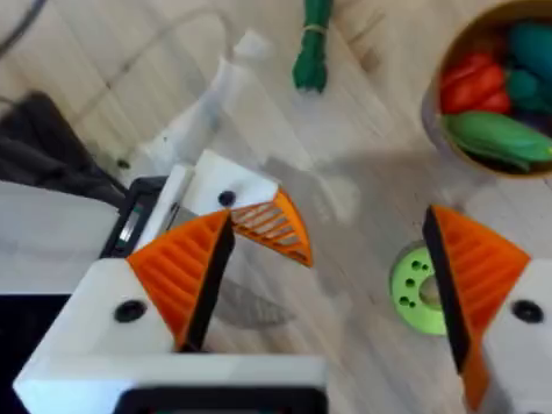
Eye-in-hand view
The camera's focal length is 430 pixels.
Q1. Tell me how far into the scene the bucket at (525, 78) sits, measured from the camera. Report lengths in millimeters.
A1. 324mm

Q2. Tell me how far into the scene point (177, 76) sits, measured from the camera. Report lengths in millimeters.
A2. 448mm

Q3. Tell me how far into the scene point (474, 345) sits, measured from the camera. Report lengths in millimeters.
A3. 114mm

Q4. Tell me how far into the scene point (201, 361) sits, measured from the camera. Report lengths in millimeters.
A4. 133mm

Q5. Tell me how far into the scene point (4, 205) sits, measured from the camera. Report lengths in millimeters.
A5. 213mm

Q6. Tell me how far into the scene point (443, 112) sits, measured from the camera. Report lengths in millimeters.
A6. 356mm

